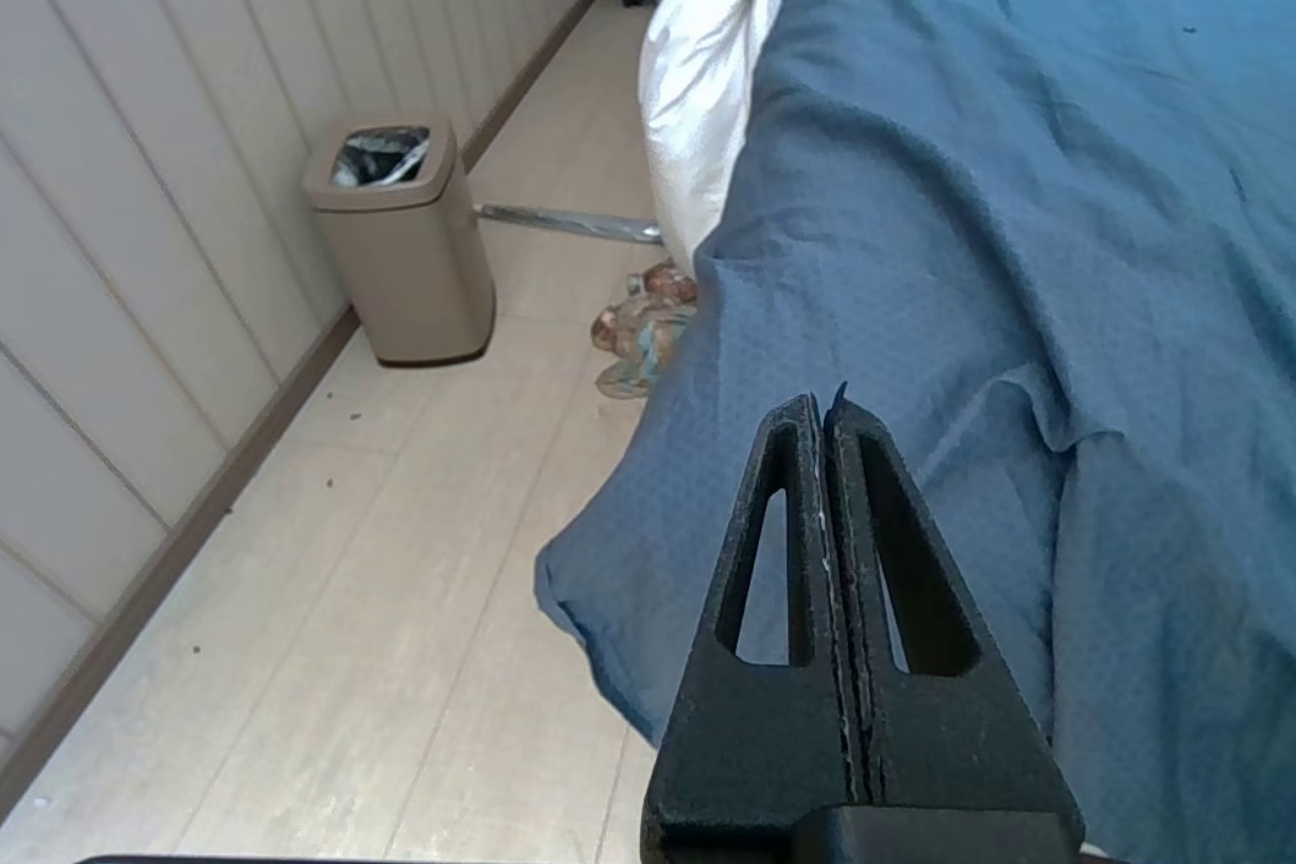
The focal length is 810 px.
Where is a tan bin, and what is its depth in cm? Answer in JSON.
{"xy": [403, 240], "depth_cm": 100.1}
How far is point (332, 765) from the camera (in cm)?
80.3
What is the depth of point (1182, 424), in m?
0.338
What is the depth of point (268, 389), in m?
1.044
